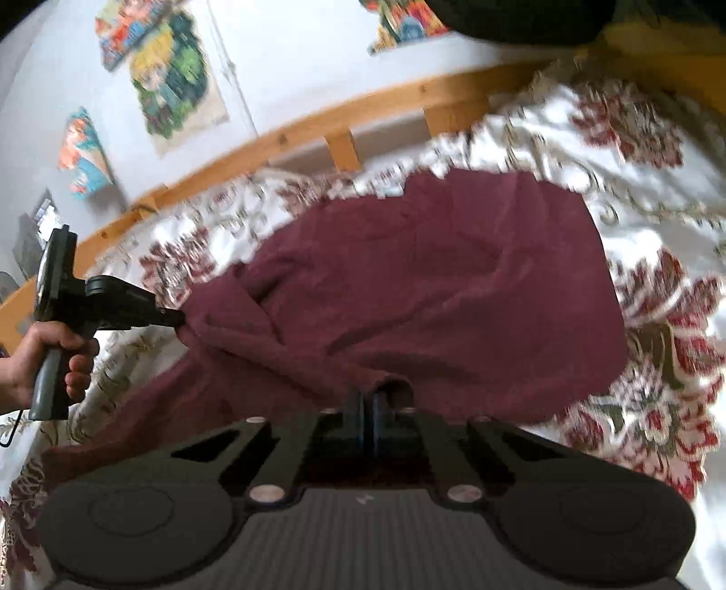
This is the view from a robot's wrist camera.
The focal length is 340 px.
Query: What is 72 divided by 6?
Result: 12
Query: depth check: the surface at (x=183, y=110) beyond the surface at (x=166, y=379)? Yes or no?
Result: Yes.
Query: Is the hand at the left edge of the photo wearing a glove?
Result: No, it is bare.
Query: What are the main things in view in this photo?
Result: Maroon garment, floral sheet, wooden rail, wall pictures, a hand, black gripping tools
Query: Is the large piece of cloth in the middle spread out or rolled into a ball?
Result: It is spread out, with some creases and bunched parts.
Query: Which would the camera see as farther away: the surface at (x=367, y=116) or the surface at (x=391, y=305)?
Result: The surface at (x=367, y=116).
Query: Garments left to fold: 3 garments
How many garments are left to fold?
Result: 3 garments
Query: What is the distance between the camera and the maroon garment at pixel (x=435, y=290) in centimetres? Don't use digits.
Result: Twenty-six centimetres.
